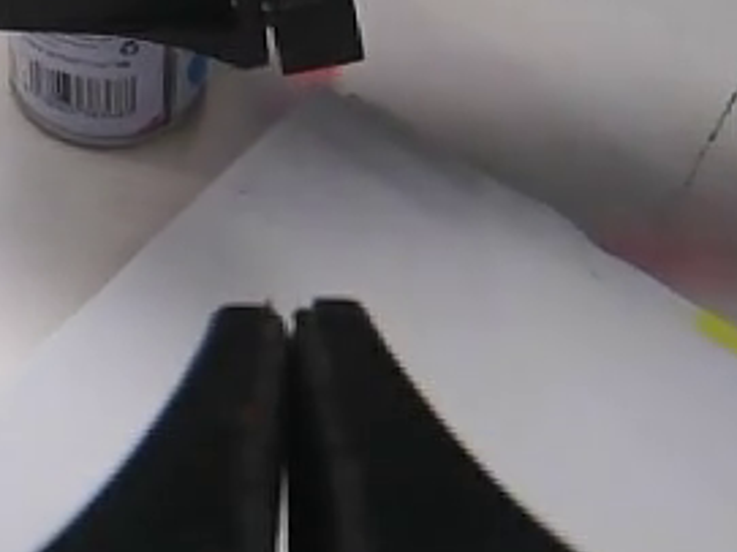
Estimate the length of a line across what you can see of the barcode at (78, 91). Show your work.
Physical size ≈ 3.3 cm
Edge pixels: (26, 84), (136, 100)
Size in the image = √((136 - 26)² + (100 - 84)²) = 111 px
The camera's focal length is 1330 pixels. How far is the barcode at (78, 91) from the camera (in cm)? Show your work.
Distance = focal length × physical size / size in the image = 1330 × 3.3 / 111 = 39.5 cm
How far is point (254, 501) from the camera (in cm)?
8.3
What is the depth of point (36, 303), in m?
0.363
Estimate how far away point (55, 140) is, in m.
0.408
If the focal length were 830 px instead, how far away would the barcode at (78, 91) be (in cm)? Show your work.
Distance = focal length × physical size / size in the image = 830 × 3.3 / 111 = 24.7 cm
